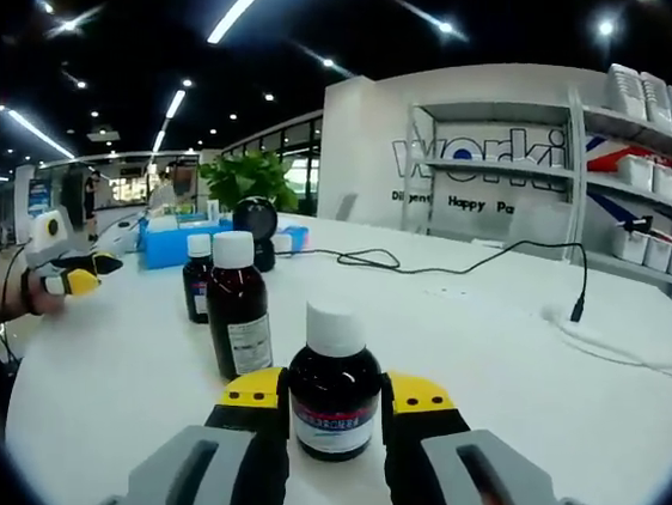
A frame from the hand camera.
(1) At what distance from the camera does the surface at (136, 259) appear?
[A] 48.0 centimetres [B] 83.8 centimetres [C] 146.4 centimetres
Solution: A
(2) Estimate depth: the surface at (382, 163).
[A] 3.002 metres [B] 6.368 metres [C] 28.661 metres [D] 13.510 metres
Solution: A
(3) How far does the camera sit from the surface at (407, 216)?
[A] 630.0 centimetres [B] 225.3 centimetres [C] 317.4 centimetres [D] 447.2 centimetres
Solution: B
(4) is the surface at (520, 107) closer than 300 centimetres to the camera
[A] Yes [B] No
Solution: A
